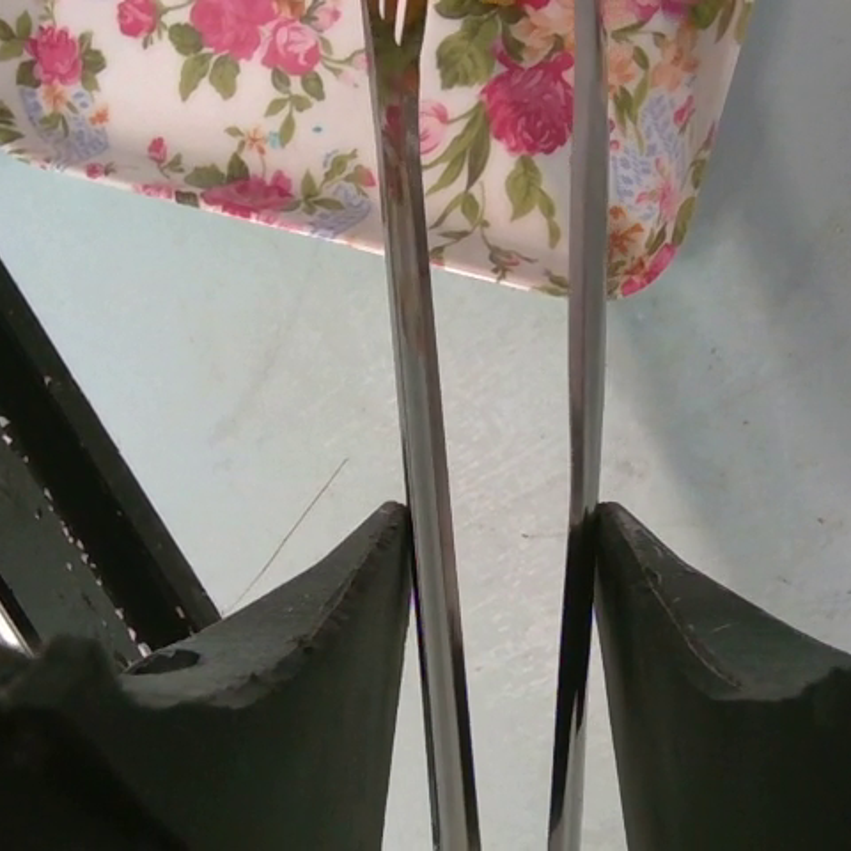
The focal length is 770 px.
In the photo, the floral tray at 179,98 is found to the left of the gripper.
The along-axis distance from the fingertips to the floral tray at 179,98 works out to 13.5 cm.
